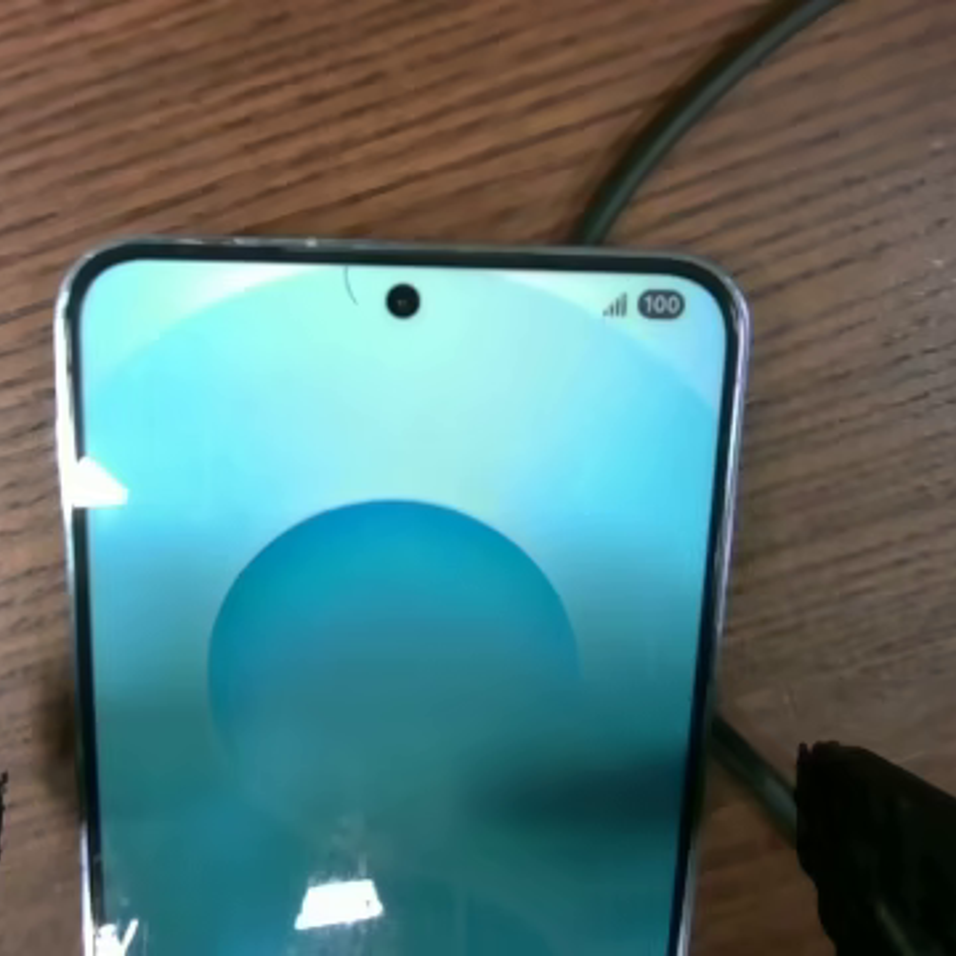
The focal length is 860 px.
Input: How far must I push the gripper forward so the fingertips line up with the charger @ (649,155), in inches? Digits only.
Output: 1.3
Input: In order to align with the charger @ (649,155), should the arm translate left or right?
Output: right
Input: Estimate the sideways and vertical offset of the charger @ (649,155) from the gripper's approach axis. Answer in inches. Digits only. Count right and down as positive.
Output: (1.1, -2.5)
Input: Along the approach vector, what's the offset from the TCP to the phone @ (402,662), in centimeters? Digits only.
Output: 0.5
